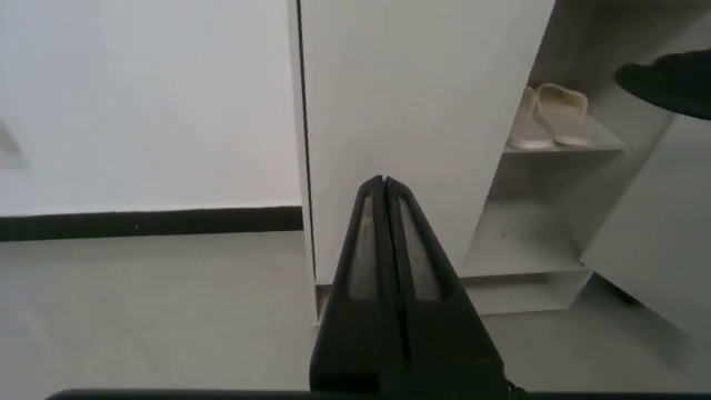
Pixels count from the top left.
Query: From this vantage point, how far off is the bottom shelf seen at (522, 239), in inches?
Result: Close to 26.4in.
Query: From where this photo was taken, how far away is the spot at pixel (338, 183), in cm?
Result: 43.4cm from the camera.
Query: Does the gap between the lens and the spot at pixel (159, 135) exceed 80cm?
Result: no
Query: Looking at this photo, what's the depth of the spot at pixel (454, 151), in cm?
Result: It's 43.1cm away.
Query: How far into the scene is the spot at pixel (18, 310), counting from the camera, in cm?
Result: The spot at pixel (18, 310) sits about 68.7cm away.
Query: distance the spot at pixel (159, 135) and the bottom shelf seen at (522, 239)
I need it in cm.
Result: About 70.3cm apart.
